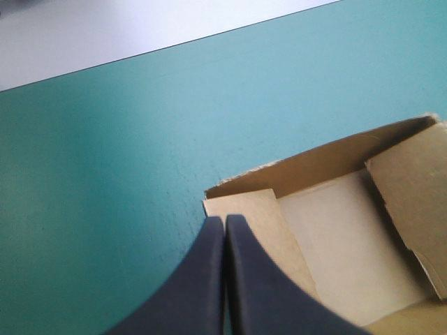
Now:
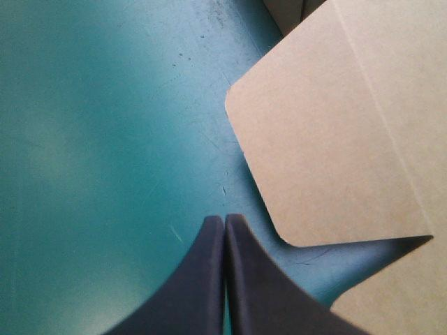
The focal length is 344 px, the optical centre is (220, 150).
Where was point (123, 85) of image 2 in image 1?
out of view
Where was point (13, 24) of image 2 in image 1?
[13, 300]
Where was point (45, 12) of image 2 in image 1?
[44, 290]
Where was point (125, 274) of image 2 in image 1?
out of view
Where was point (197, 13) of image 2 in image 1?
hidden
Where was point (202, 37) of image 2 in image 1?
out of view
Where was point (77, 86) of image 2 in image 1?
out of view
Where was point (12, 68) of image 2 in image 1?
out of view
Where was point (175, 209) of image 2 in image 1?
out of view
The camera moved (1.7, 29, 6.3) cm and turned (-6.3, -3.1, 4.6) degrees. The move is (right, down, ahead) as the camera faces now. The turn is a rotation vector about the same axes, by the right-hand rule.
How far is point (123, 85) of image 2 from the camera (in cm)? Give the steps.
In image 1: out of view, so can't triangulate
Depth: about 34.6 cm
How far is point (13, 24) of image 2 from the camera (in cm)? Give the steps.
In image 1: (13, 300)
Lens distortion: small
Without the rotation = (13, 300) rotated by (6.3, 3.1, -4.6) degrees = (56, 267)
Parallax in y = 267 - 24 = 243 px
Pixels from centre = 267 - 150 = 117 px
Depth = (focal length * move down - pixels from centre * move ahead) / parallax = (344 * 29 - 117 * 6.3) / 243 = (9976 - 737.1) / 243 = 9238.9 / 243 = 38.0 cm
